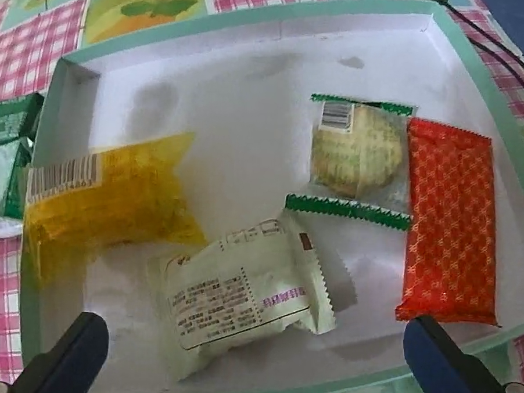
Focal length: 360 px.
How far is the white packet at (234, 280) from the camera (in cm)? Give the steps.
True size ≈ 5.1 cm
Edges: (220, 238), (254, 341)
Size in the image = √((254 - 220)² + (341 - 238)²) = 108 px
Distance = focal length × true size / size in the image = 360 × 5.1 / 108 = 17.0 cm
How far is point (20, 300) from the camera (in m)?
0.155
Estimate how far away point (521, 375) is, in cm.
14.4
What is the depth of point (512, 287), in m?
0.159
